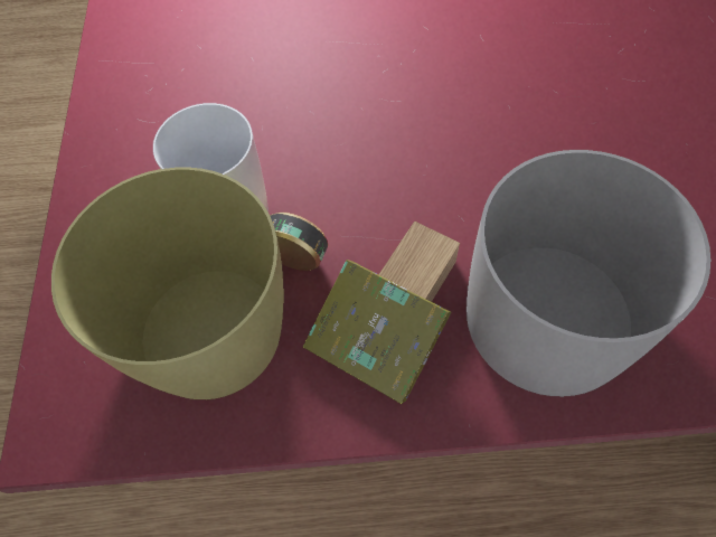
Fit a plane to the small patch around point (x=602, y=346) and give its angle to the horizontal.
about 88°
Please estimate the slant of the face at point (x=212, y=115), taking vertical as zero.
about 0°
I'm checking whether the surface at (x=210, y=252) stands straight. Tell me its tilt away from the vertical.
about 11°
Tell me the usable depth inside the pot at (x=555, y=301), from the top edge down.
about 186mm
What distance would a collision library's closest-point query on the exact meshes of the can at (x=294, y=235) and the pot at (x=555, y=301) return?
about 182mm
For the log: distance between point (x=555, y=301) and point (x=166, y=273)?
about 494mm
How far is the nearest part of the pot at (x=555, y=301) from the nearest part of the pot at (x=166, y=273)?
about 201mm
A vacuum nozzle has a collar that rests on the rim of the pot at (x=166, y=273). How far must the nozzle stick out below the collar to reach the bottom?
about 187mm
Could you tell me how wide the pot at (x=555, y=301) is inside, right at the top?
about 212mm
